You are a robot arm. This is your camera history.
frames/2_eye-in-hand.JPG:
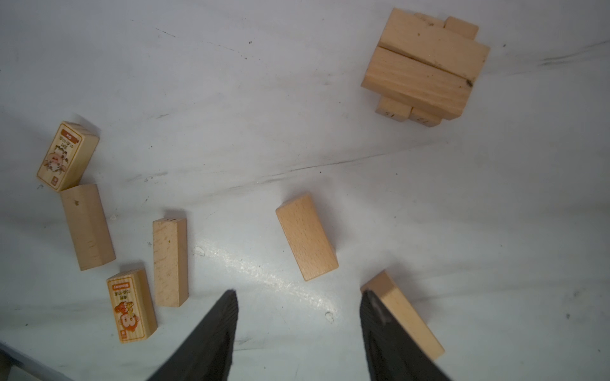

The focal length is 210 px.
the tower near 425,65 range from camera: 16 cm.
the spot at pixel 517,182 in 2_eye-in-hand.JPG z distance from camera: 18 cm.
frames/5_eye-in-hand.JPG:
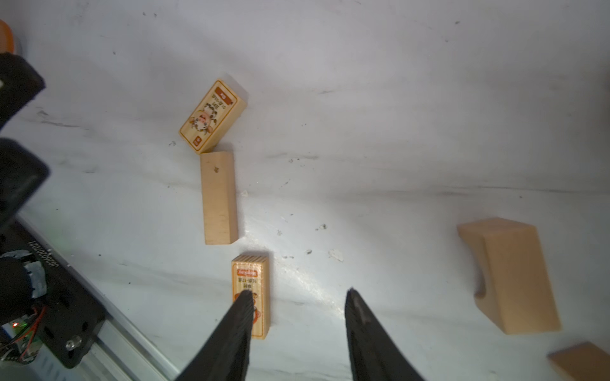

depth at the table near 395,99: 17 cm.
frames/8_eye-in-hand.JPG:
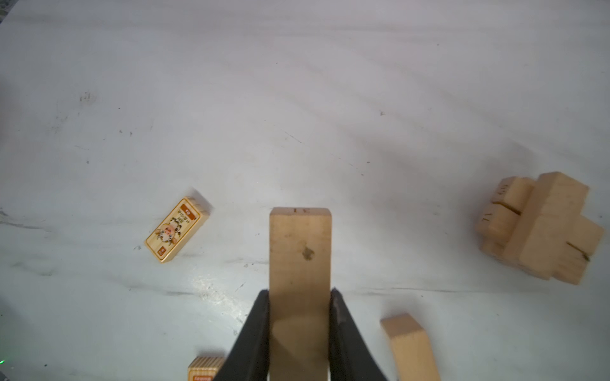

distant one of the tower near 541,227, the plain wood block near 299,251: The tower.
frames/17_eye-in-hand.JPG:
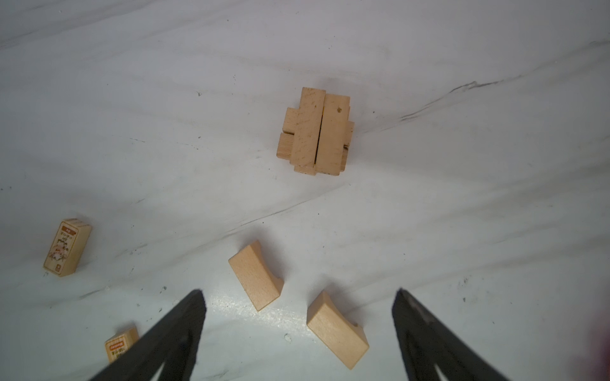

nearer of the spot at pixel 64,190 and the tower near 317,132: The tower near 317,132.
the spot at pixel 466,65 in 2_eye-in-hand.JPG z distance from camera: 15 cm.
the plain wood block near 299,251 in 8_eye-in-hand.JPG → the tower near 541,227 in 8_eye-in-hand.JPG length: 20 cm.
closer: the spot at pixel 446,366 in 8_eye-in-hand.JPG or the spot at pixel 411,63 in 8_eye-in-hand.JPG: The spot at pixel 446,366 in 8_eye-in-hand.JPG.
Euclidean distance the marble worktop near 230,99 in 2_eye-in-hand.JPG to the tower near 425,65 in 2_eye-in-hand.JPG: 16 cm.
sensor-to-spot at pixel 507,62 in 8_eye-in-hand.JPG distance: 23 cm.
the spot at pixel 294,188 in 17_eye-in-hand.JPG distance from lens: 26 cm.
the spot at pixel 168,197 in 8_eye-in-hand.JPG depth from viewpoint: 23 cm.
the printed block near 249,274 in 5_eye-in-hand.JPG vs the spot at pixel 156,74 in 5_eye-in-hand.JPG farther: The spot at pixel 156,74 in 5_eye-in-hand.JPG.
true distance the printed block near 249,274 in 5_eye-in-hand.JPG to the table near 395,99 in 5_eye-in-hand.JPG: 18 cm.
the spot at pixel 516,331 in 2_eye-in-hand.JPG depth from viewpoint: 18 cm.
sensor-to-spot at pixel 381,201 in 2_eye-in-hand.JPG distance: 19 cm.
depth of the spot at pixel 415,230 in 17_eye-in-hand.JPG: 24 cm.
